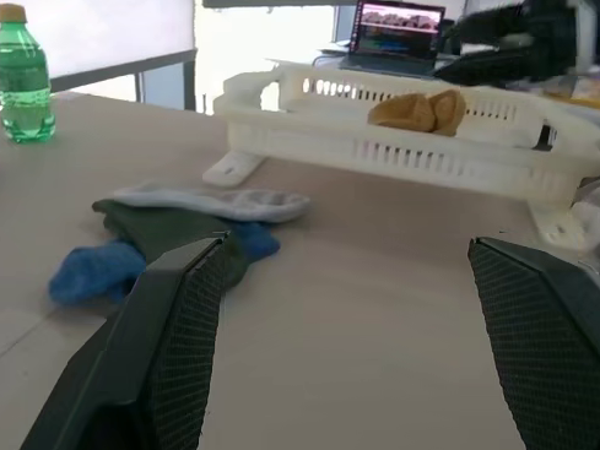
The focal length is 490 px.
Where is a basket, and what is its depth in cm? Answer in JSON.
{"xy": [490, 128], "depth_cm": 61.0}
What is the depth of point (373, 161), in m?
0.424
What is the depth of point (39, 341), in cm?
29.3
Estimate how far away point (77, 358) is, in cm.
6.7
